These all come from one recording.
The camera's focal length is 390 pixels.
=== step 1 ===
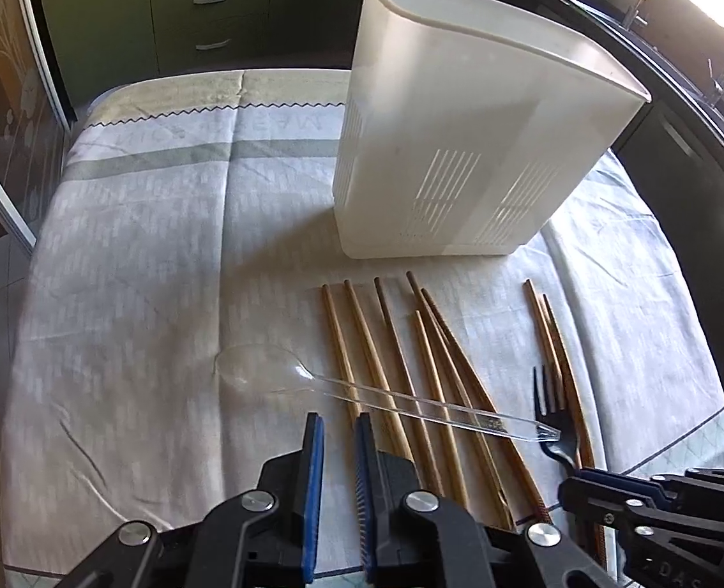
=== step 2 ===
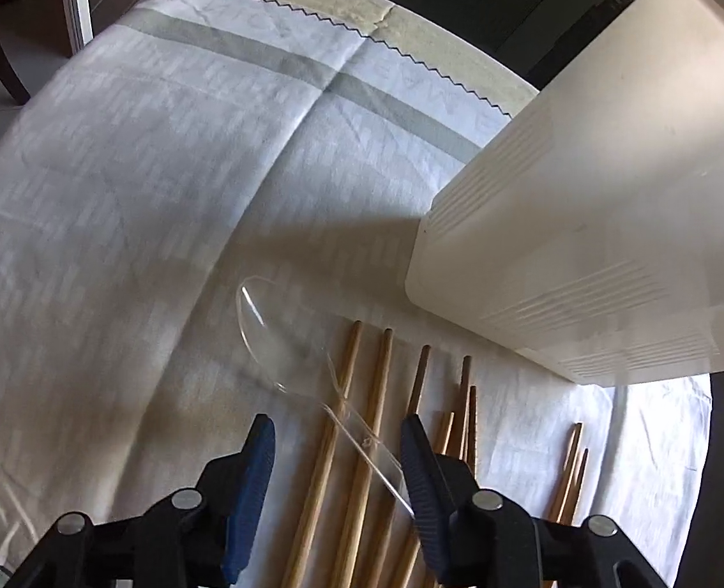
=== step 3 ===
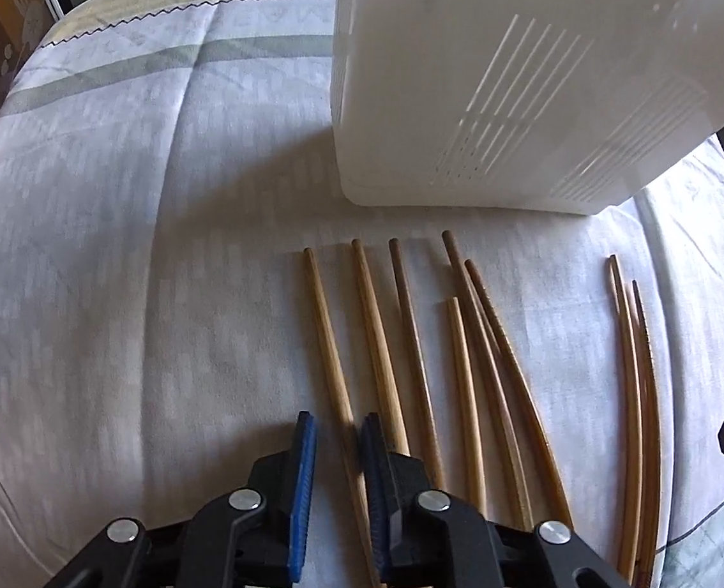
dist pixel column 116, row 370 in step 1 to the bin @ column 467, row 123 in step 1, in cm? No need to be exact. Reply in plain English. About 22 cm.
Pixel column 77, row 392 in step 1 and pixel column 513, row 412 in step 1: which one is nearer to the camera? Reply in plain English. Pixel column 77, row 392 in step 1 is closest.
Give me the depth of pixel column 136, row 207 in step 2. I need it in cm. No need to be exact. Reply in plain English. Somewhere near 14 cm.
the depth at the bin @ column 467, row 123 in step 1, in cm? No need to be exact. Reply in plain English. It's about 15 cm away.
